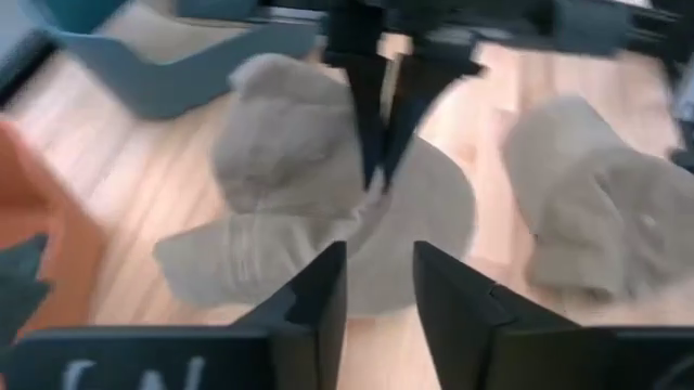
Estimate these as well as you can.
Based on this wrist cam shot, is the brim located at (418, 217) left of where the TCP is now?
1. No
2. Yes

1.

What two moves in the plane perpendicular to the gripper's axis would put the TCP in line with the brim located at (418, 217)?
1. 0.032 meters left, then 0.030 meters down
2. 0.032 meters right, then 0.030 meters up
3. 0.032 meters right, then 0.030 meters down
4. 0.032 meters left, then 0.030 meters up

3.

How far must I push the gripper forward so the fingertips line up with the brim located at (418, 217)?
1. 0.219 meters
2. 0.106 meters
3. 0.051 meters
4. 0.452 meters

2.

